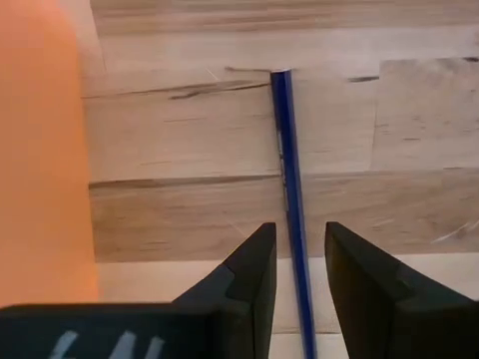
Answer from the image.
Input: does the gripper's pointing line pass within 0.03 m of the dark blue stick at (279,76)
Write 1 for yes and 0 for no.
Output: 0
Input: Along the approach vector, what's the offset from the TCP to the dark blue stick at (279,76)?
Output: Around 30 mm to go.
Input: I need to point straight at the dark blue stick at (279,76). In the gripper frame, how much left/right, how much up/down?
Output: Move the gripper 8 mm left and 50 mm up.
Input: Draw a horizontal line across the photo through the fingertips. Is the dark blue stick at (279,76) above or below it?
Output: The dark blue stick at (279,76) appears above the fingertips in the photo.
